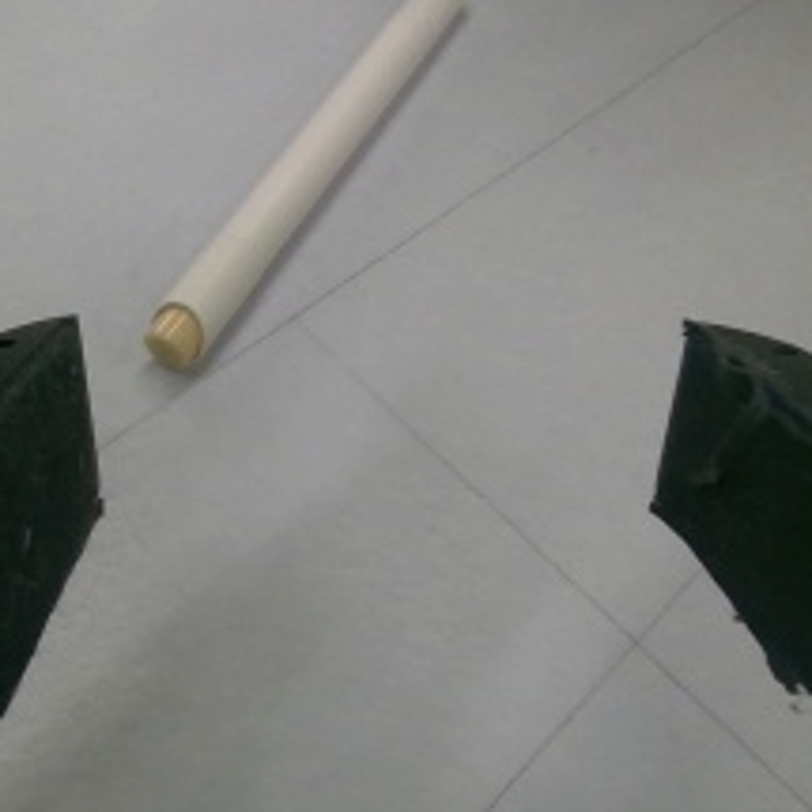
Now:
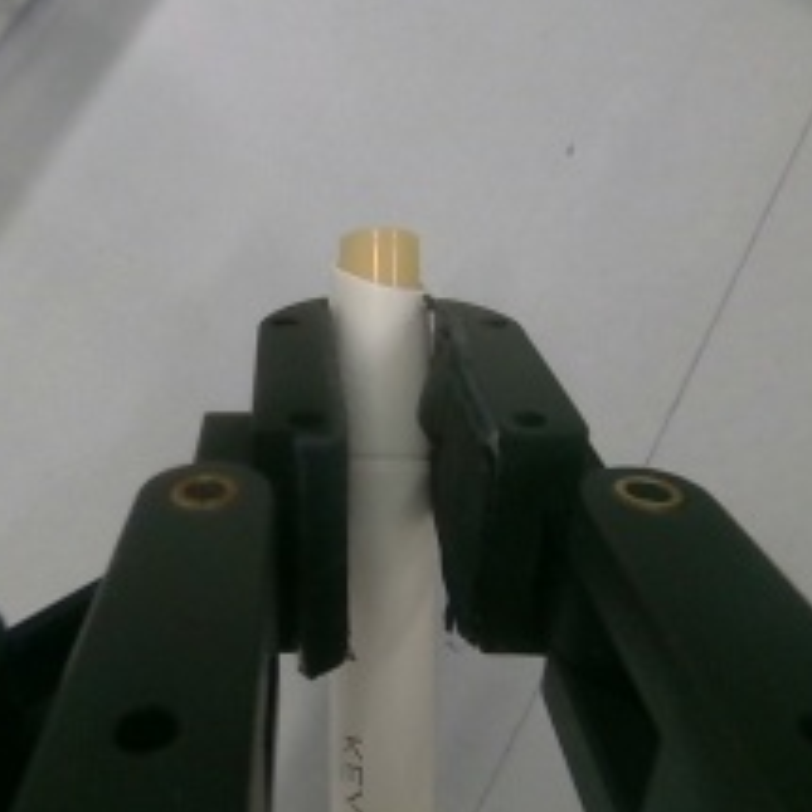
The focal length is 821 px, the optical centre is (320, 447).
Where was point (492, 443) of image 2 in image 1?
on the gripper
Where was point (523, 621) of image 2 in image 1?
on the gripper
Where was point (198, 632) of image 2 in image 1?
on the gripper
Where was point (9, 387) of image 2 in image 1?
out of view
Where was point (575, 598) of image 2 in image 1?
on the gripper
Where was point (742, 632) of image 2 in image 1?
on the gripper
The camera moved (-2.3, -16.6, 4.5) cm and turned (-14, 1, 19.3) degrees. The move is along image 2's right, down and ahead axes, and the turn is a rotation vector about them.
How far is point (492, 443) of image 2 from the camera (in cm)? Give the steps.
Match in image 1: it moves with the camera, so can't triangulate
Estimated depth: about 8.2 cm
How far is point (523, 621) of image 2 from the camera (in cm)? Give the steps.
Match in image 1: it moves with the camera, so can't triangulate
Estimated depth: about 8.8 cm
